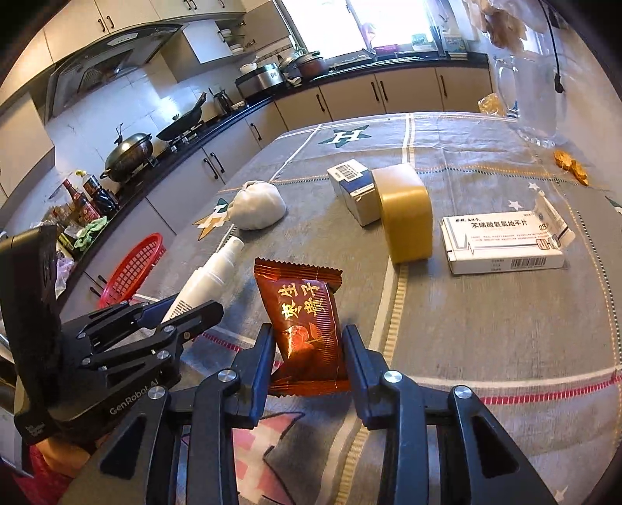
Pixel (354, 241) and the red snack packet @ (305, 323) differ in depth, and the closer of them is the red snack packet @ (305, 323).
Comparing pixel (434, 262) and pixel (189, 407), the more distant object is pixel (434, 262).
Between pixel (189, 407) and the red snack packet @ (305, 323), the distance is 63 mm.
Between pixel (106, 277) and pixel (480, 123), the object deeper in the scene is pixel (106, 277).
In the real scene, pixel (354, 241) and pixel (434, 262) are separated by 74 mm, point to point.
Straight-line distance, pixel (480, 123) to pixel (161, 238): 634 mm.
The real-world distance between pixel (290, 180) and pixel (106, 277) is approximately 807 mm.
